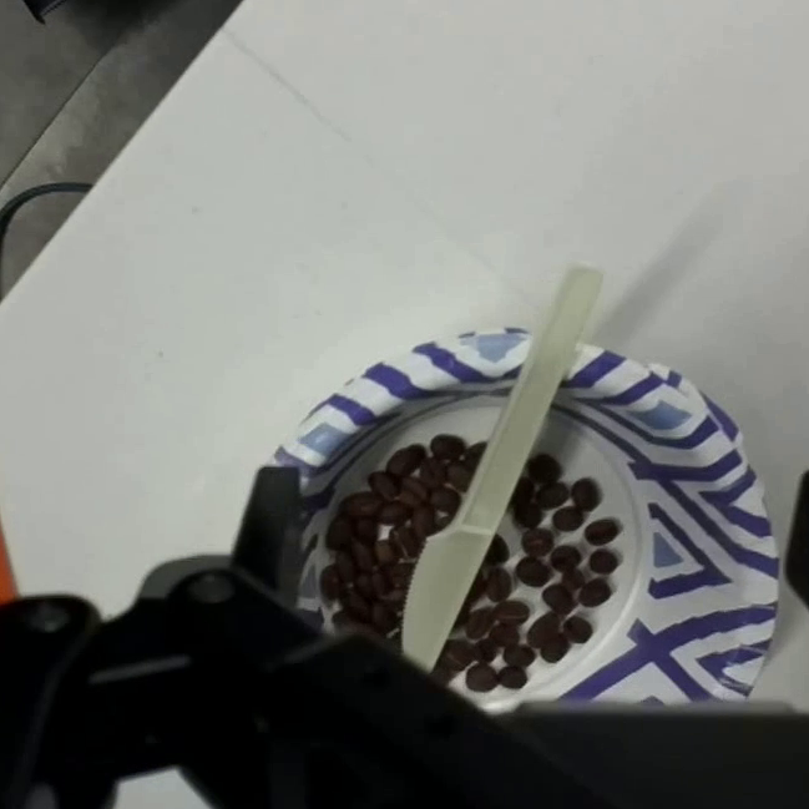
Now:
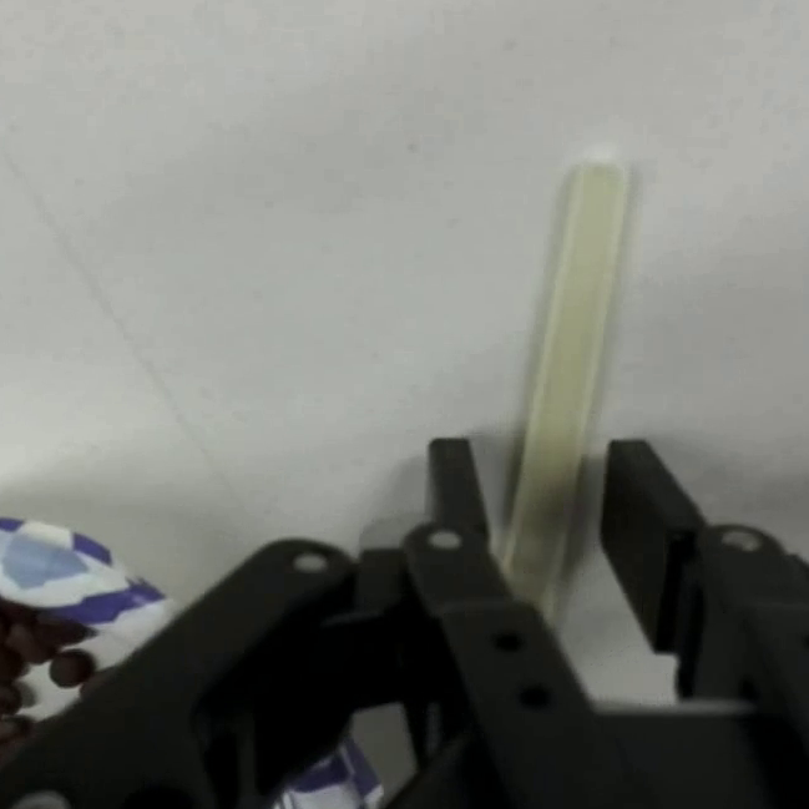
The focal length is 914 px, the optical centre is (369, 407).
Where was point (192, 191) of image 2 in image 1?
[476, 134]
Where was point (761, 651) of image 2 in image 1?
on the gripper
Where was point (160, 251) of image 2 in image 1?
[468, 178]
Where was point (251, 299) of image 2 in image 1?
[528, 187]
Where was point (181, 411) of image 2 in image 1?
[507, 278]
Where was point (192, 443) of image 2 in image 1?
[520, 297]
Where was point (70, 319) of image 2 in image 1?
[426, 243]
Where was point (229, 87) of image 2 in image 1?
[481, 66]
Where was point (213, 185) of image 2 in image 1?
[487, 126]
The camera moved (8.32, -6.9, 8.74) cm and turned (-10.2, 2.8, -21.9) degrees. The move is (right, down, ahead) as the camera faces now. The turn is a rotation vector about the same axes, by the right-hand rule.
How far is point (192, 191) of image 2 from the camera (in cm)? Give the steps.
Match in image 1: (476, 134)
Lens distortion: small
Without the rotation = (476, 134) rotated by (10.2, -2.8, 21.9) degrees = (569, 8)
Disparity in x = 569 - 192 = 377 px
Pixels from centre = 569 - 369 = 200 px
Depth = (focal length * move right - pixels from centre * move ahead) / disparity = (914 * 8.32 - 200 * 8.74) / 377 = (7604.48 - 1748) / 377 = 5856.48 / 377 = 15.5 cm
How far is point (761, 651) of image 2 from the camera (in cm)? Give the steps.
Match in image 1: it moves with the camera, so can't triangulate
Estimated depth ~ 9.6 cm
